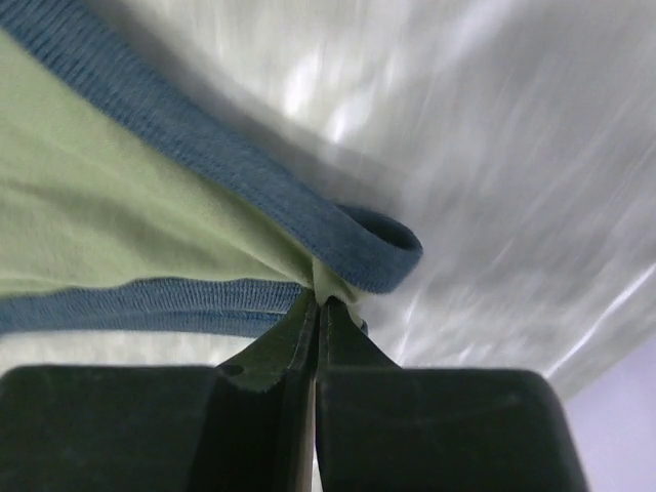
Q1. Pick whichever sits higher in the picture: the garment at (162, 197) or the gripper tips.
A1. the garment at (162, 197)

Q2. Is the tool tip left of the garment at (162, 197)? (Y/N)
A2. N

